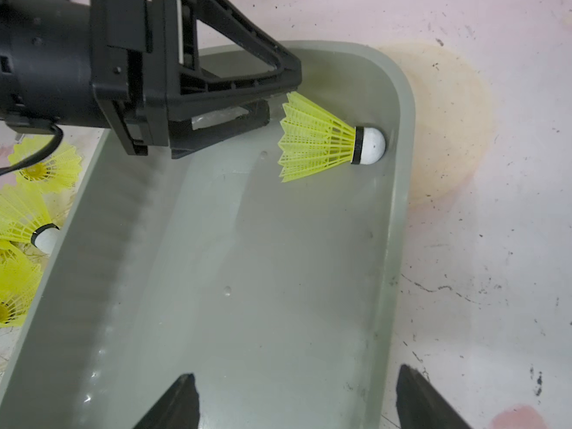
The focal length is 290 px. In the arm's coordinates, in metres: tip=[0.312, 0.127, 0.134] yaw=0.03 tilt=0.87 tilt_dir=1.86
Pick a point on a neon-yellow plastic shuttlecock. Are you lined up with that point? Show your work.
Neon-yellow plastic shuttlecock: pixel (6, 283)
Spot straight below the gripper: (345, 365)
Gap right in the picture ≈ -0.334 m
Gap up in the picture ≈ 0.064 m
Picture right, in the arm's axes = (cos(yaw), sin(yaw)) = (cos(0.03), sin(0.03)) = (1.000, 0.030)
Picture up, in the arm's axes = (-sin(yaw), cos(yaw)) = (-0.030, 1.000)
Move = gap right × picture right + gap up × picture up = -0.334 × (1.000, 0.030) + 0.064 × (-0.030, 1.000) = (-0.336, 0.054) m
New position = tip + move = (0.312, 0.127) + (-0.336, 0.054) = (-0.024, 0.181) m
Distance to move = √((-0.336)² + 0.054²) = 0.340 m
Lined up (within 0.02 m)? 0.340 ≥ 0.02, so no
